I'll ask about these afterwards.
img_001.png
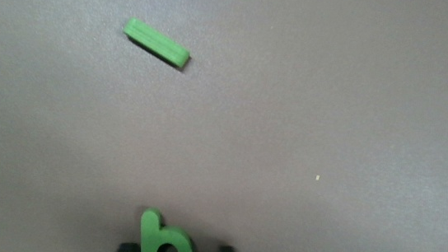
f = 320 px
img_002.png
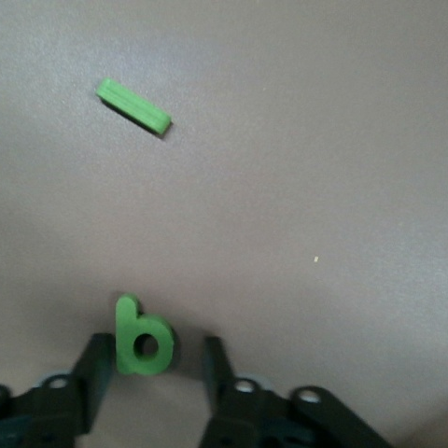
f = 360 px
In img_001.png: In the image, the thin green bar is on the left.
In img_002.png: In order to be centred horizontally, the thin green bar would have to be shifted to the right.
